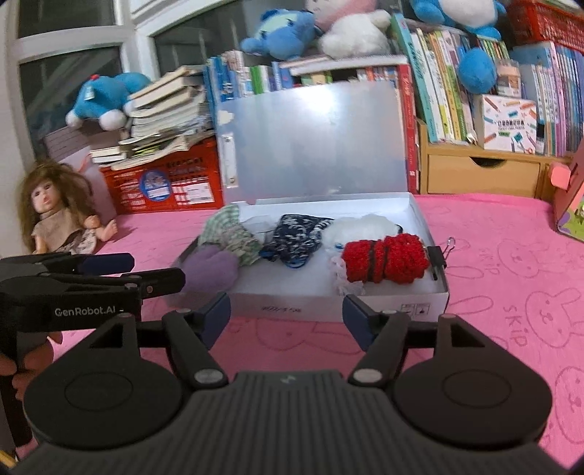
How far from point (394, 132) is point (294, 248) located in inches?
10.44

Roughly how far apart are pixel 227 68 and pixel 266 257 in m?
0.350

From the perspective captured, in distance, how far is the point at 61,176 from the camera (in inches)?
16.36

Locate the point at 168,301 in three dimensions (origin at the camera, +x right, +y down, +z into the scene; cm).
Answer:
(-14.0, 8.1, 28.8)

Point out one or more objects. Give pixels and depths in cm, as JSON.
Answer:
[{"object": "pink cloth", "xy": [511, 278], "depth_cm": 23.3}]

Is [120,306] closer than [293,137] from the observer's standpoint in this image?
Yes

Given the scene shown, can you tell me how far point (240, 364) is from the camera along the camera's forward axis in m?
0.216

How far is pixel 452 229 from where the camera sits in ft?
1.114

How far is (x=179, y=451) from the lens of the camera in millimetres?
32

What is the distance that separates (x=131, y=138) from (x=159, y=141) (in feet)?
0.378

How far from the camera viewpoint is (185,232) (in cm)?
46.9

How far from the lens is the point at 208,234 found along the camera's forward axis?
0.347 m

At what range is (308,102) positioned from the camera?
1.407 ft

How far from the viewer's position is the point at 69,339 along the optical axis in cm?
25.1

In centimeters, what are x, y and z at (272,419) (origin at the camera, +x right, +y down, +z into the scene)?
(-0.3, 3.5, 4.3)

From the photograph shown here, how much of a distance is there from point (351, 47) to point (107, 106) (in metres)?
0.531

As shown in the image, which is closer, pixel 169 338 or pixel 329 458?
pixel 329 458

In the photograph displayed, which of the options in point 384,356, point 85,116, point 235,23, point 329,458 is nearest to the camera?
point 329,458
